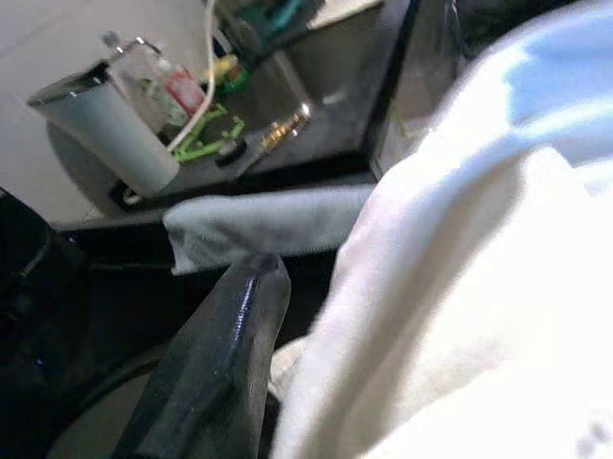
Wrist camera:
In this picture, how far from the camera is the pale towel at (269, 225), in cm? Return JSON. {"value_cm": 27.5}
In this picture, how far from the camera is the surface at (73, 149), in cm? Return JSON. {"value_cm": 71.2}
In this picture, how far from the camera is the surface at (211, 160), in cm? Return JSON. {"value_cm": 71.2}
In this picture, how far from the camera is the surface at (144, 135), in cm? Return JSON. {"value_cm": 69.8}
In this picture, how far from the camera is the surface at (365, 16), in cm? Return JSON. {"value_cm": 92.5}
In this picture, how far from the camera is the surface at (292, 216), in cm? Return JSON. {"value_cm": 26.7}
